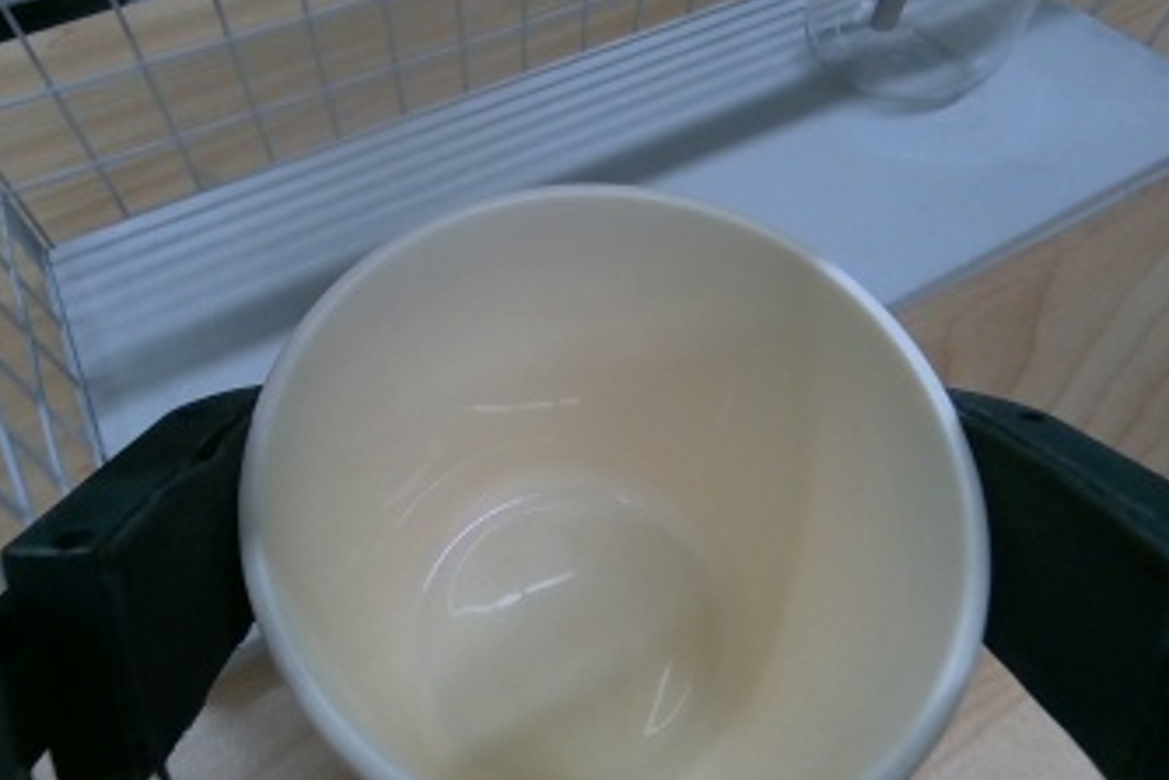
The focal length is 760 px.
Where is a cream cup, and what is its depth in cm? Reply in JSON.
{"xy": [617, 501], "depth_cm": 12.4}
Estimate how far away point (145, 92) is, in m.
0.30
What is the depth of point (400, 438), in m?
0.10
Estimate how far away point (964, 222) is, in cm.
24.0
